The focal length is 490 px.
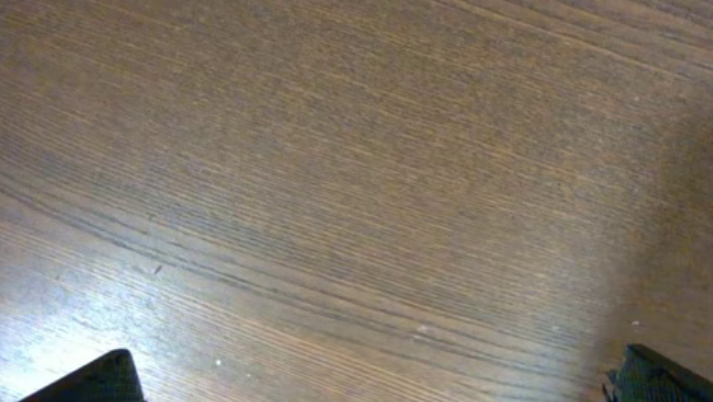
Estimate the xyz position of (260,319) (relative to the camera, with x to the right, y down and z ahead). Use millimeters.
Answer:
(-50, 62, 260)

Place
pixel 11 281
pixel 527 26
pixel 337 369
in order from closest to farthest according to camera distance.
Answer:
1. pixel 527 26
2. pixel 337 369
3. pixel 11 281

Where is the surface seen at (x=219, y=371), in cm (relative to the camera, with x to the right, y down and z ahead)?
(-7.4, 9.2, 26.9)

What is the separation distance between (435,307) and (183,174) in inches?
5.68

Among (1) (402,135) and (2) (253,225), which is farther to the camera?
(2) (253,225)

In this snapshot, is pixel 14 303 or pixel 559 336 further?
pixel 14 303

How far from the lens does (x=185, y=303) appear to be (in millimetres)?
267

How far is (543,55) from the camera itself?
212 millimetres

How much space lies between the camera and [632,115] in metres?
0.208

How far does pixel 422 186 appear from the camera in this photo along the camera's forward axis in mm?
232

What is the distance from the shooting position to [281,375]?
263mm

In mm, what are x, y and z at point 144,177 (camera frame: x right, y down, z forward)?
(-110, -12, 260)

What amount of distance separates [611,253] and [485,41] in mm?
112

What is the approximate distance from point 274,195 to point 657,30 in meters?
0.189

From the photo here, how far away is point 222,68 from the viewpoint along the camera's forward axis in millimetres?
242

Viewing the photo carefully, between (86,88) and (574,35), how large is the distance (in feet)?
0.786

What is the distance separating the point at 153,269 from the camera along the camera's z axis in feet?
0.878

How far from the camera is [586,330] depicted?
0.745 feet

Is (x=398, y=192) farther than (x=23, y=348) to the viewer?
No

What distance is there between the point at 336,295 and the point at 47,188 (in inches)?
6.60

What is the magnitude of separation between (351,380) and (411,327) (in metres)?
0.044

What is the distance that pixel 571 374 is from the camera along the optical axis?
23.2cm

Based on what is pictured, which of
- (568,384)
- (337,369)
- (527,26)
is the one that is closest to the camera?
(527,26)
